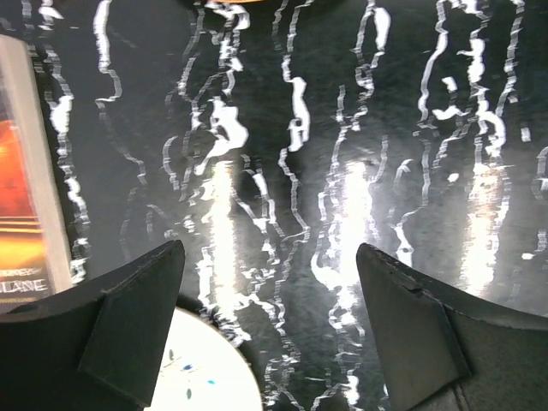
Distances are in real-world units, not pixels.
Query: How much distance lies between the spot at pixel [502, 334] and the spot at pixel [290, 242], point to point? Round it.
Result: 21 centimetres
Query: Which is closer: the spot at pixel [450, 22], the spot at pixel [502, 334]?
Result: the spot at pixel [502, 334]
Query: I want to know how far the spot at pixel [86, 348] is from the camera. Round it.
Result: 7 centimetres
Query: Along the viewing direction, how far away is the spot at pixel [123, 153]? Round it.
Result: 25 centimetres
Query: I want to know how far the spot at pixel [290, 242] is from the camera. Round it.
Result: 26 centimetres
